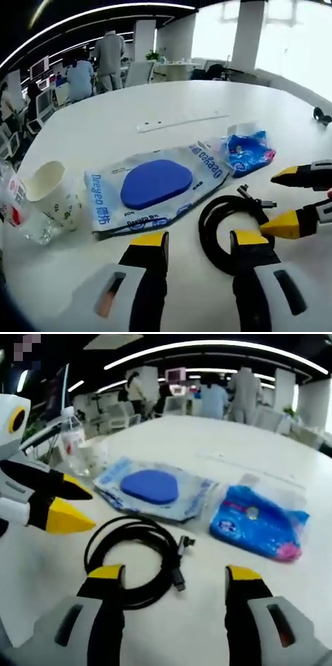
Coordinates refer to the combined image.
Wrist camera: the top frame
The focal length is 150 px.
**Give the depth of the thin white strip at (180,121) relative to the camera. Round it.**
about 15 inches

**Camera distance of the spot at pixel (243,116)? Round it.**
about 17 inches

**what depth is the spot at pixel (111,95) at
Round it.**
about 26 inches

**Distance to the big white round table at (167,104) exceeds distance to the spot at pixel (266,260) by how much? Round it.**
about 17 inches

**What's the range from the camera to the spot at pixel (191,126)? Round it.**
about 14 inches

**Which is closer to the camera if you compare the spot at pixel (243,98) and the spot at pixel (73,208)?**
the spot at pixel (73,208)

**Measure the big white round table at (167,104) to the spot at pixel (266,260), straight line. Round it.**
about 21 inches

